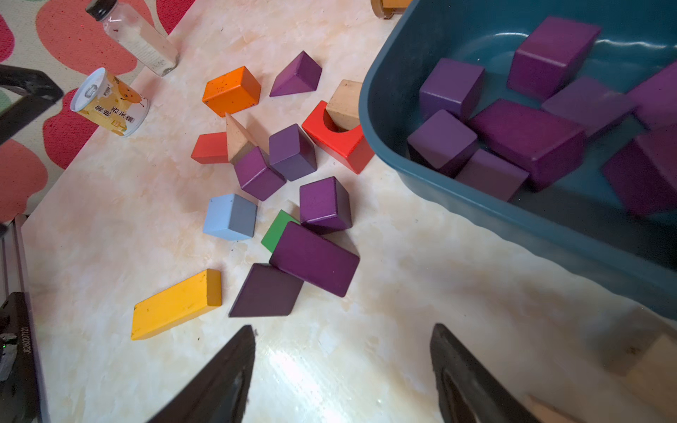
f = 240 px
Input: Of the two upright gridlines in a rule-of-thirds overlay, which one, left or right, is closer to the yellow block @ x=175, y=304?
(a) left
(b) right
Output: a
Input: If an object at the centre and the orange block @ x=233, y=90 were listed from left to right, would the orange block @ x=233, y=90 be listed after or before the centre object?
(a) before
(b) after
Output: a
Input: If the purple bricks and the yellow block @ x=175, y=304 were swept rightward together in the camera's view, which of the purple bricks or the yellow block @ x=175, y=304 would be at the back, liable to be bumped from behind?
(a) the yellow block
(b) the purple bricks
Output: a
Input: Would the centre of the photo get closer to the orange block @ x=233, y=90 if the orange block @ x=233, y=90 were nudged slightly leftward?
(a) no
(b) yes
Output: a
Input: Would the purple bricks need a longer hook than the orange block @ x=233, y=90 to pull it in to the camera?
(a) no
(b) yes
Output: a
